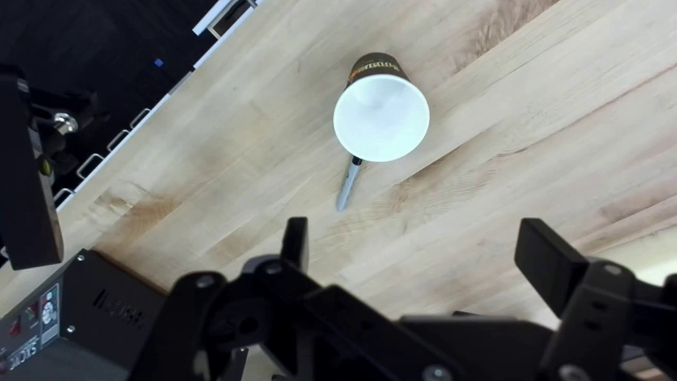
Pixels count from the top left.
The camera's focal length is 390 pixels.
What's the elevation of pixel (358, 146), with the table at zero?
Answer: 9.7 centimetres.
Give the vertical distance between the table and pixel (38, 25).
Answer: 0.0 centimetres.
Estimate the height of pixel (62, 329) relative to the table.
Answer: 12.9 centimetres.
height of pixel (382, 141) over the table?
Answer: 8.0 centimetres.
